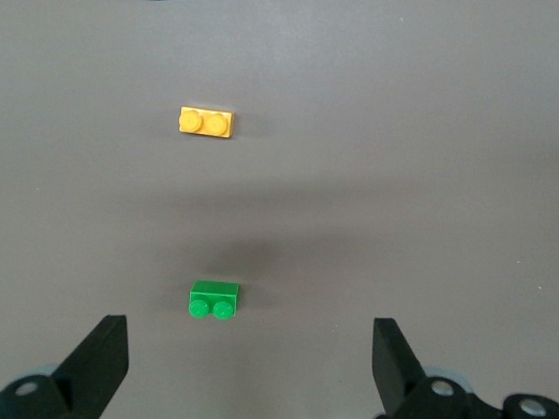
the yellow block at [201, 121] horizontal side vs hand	Left
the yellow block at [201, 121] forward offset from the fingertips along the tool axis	36.3 cm
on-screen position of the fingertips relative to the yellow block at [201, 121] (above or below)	Below
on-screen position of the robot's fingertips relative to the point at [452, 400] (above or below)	Above
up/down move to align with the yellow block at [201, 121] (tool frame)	Up 8.9 cm
